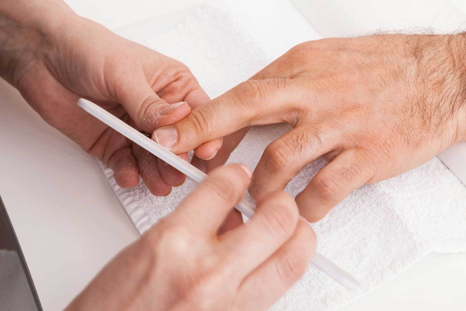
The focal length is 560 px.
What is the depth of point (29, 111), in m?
0.395
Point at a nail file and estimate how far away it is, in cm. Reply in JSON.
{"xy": [198, 178], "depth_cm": 28.1}
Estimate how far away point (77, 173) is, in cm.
36.2
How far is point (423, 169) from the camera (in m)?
0.378
